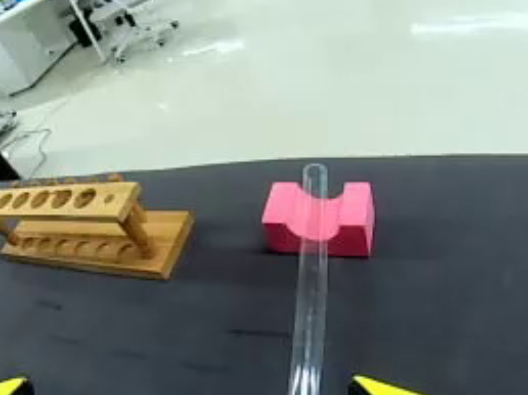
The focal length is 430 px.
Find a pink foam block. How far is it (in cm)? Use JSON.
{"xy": [344, 226], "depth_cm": 29.5}
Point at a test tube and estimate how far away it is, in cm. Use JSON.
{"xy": [314, 256], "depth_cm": 31.2}
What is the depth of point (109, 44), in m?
3.353
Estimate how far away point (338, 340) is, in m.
0.277
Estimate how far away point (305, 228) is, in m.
0.319
